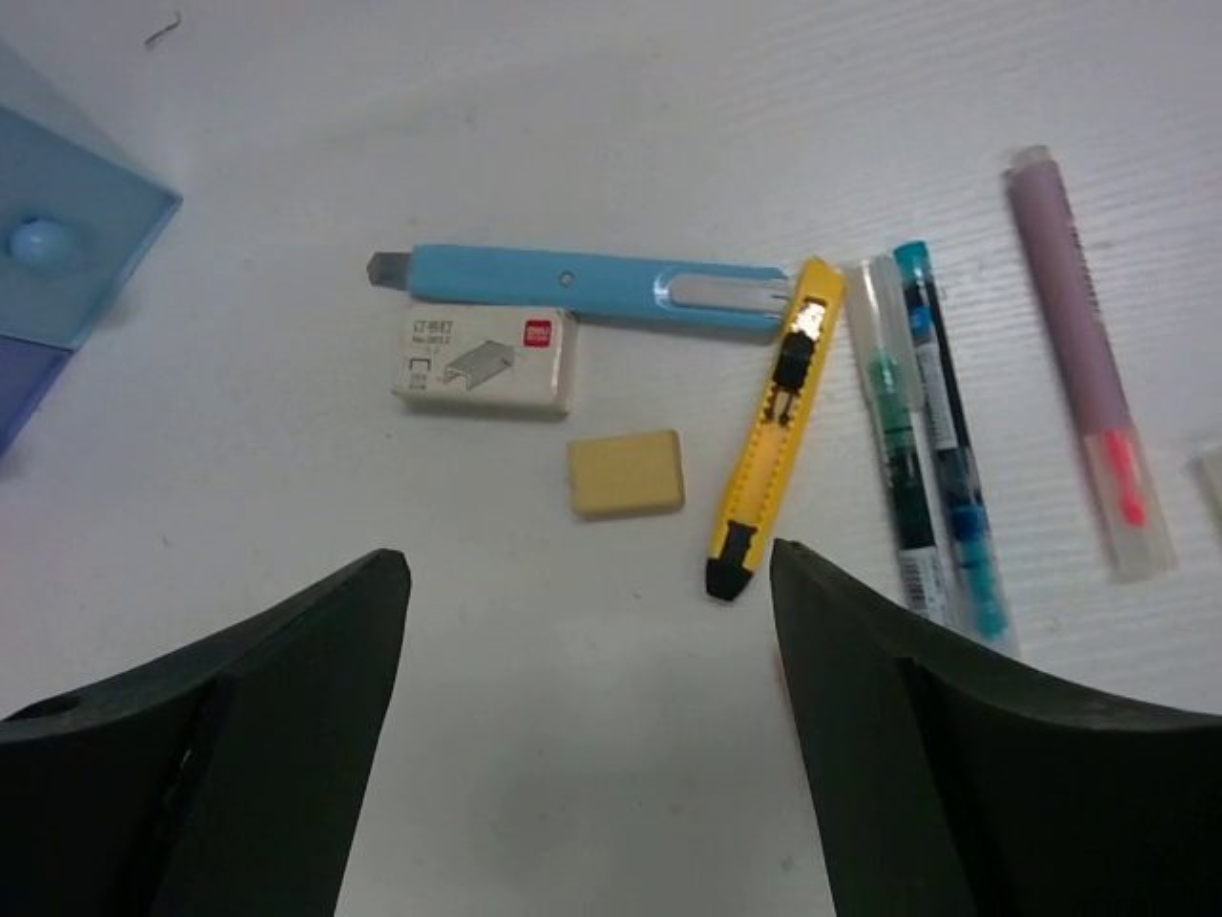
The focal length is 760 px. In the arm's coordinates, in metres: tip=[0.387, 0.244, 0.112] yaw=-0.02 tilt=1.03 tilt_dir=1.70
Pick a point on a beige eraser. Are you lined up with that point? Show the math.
Beige eraser: pixel (621, 476)
Where the gripper would land if lowered straight down: (666, 562)
Offset right in the picture ~ -0.010 m
Offset up in the picture ~ 0.025 m
Picture right, in the arm's axes = (cos(yaw), sin(yaw)) = (cos(-0.02), sin(-0.02)) = (1.000, -0.020)
Picture up, in the arm's axes = (-sin(yaw), cos(yaw)) = (0.020, 1.000)
Move = offset right * picture right + offset up * picture up = -0.010 * (1.000, -0.020) + 0.025 * (0.020, 1.000) = (-0.009, 0.025) m
Target = tip + move = (0.387, 0.244) + (-0.009, 0.025) = (0.378, 0.269) m
Length of the move = sqrt((-0.009)**2 + 0.025**2) = 0.027 m
Lined up (within 0.02 m)? 0.027 >= 0.02, so no
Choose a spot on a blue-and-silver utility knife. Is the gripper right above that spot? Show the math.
Blue-and-silver utility knife: pixel (739, 297)
Where the gripper would land if lowered straight down: (666, 562)
Offset right in the picture ~ 0.027 m
Offset up in the picture ~ 0.075 m
Picture right, in the arm's axes = (cos(yaw), sin(yaw)) = (cos(-0.02), sin(-0.02)) = (1.000, -0.020)
Picture up, in the arm's axes = (-sin(yaw), cos(yaw)) = (0.020, 1.000)
Move = offset right * picture right + offset up * picture up = 0.027 * (1.000, -0.020) + 0.075 * (0.020, 1.000) = (0.029, 0.074) m
Target = tip + move = (0.387, 0.244) + (0.029, 0.074) = (0.416, 0.318) m
Length of the move = sqrt(0.029**2 + 0.074**2) = 0.079 m
Lined up (within 0.02 m)? 0.079 >= 0.02, so no
